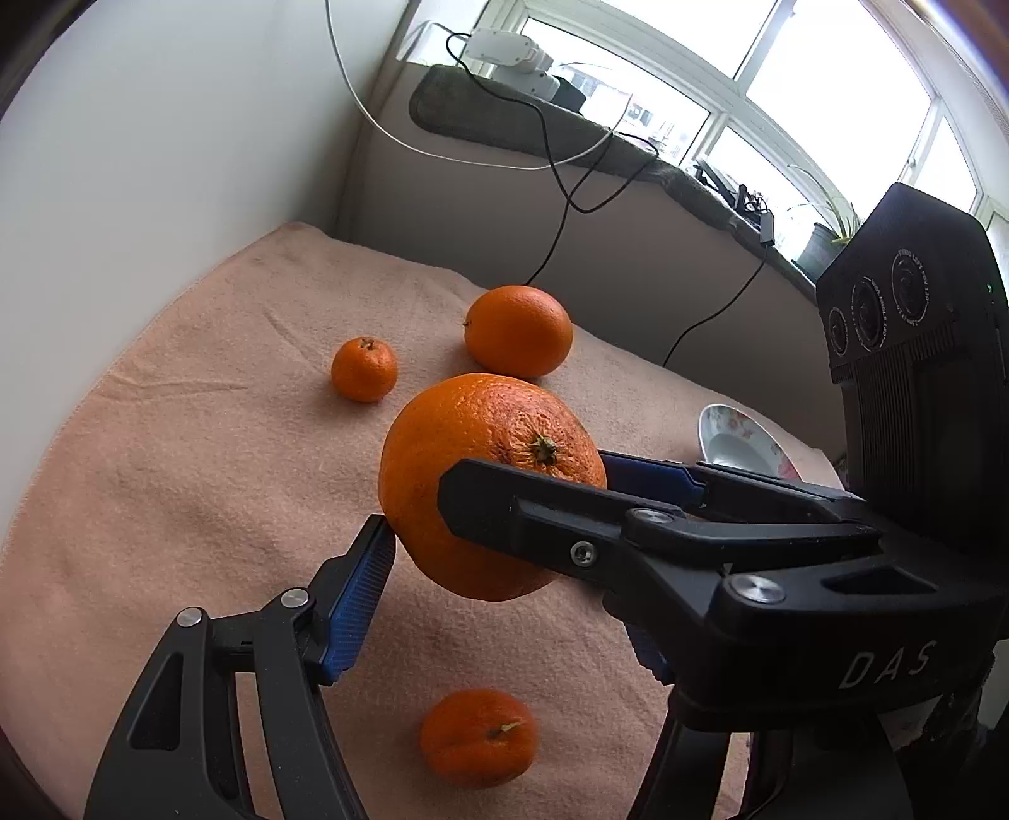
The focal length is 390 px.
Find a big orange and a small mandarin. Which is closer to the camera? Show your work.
Big orange: pixel (452, 429), depth ≈ 10.0 cm
Small mandarin: pixel (364, 369), depth ≈ 19.2 cm
Comparison: 10.0 < 19.2
Answer: big orange
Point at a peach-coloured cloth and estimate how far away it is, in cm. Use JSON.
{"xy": [188, 441], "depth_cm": 14.2}
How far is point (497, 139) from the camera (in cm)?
35.1
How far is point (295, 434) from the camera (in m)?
0.175
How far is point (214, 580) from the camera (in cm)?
11.3
